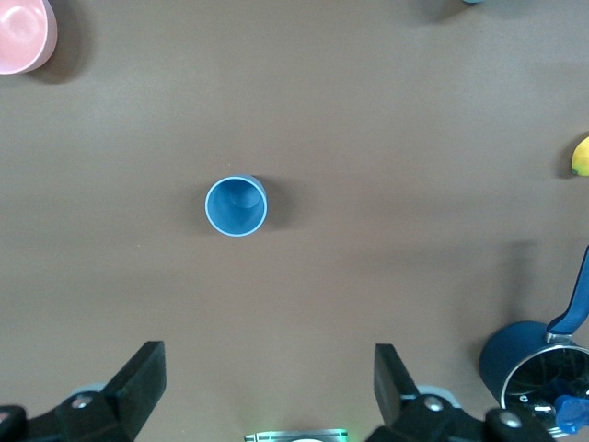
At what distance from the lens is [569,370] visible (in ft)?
1.842

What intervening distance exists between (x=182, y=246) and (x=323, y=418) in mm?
420

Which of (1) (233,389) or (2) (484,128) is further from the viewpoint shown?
(1) (233,389)

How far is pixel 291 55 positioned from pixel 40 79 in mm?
368

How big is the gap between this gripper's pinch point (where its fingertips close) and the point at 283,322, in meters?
0.470

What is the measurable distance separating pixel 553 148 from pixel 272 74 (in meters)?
0.444

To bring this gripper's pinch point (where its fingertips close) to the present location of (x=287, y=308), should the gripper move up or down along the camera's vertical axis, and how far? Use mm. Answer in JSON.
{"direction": "down", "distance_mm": 89}

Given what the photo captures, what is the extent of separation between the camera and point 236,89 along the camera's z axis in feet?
1.706

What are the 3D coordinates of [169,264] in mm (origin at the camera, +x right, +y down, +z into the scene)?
(-211, 70, 590)

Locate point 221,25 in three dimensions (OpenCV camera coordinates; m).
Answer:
(-0.106, -0.278, 0.498)

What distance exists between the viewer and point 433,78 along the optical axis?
0.517 meters

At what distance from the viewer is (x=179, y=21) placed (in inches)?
19.54

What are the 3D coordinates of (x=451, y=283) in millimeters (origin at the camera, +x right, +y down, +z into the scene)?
(262, 103, 602)

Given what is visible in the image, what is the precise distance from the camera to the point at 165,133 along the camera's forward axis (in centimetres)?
53.6

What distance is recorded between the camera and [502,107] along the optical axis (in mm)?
528

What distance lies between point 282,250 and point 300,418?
341 mm

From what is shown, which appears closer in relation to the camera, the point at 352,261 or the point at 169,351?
the point at 352,261

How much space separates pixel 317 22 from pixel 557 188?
0.451 m

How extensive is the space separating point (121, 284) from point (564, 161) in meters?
0.744

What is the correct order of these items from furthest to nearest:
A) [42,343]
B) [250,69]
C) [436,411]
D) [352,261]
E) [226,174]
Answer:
[42,343], [352,261], [226,174], [250,69], [436,411]

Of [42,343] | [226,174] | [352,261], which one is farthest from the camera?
[42,343]

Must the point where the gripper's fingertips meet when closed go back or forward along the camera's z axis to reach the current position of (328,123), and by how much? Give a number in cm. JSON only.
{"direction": "forward", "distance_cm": 36.9}

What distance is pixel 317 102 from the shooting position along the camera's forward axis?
52.5 centimetres

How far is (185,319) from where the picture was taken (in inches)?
24.27

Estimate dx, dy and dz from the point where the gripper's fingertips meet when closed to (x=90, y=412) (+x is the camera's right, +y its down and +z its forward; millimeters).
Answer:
(-48, -6, -63)

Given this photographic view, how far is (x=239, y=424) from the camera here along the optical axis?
2.219 feet

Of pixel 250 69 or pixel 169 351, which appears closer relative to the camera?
pixel 250 69
